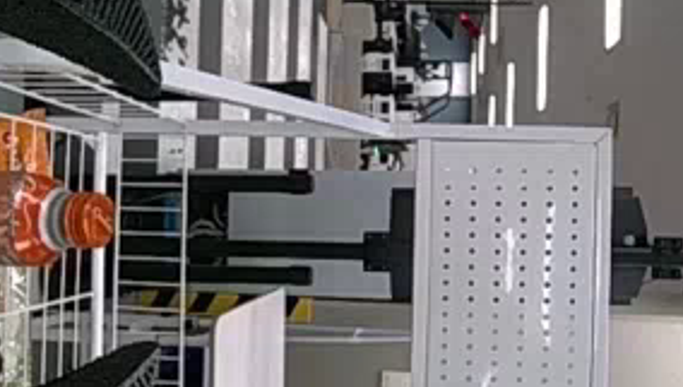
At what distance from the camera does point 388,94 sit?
24.388ft

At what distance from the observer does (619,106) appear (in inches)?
148.59

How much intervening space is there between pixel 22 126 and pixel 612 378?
2.17m

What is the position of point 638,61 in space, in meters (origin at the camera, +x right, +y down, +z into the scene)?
(2.023, -0.901, 3.486)

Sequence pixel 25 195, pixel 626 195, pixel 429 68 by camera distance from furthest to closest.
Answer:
1. pixel 429 68
2. pixel 626 195
3. pixel 25 195

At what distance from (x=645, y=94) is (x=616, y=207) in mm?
2390

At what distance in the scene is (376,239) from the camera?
1.44 m

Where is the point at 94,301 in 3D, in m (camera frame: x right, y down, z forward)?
(-0.267, 0.118, 0.569)

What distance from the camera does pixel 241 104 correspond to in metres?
0.40

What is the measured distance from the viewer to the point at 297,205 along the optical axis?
90.55 inches

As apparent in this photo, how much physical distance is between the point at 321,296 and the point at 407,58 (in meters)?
5.84

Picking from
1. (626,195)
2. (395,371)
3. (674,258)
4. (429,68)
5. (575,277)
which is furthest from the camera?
(429,68)

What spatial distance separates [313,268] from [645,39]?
2774 millimetres

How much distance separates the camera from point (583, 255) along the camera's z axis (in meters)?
0.51

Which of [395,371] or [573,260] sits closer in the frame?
[573,260]

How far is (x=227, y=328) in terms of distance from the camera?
1273mm

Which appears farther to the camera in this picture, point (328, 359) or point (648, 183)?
point (648, 183)

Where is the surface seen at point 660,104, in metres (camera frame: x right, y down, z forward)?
(1.970, -0.551, 3.148)

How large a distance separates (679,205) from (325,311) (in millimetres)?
2075

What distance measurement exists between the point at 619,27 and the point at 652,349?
9.130ft

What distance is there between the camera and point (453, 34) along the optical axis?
296.45 inches

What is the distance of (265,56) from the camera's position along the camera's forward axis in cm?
412.5

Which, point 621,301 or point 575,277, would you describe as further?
point 621,301
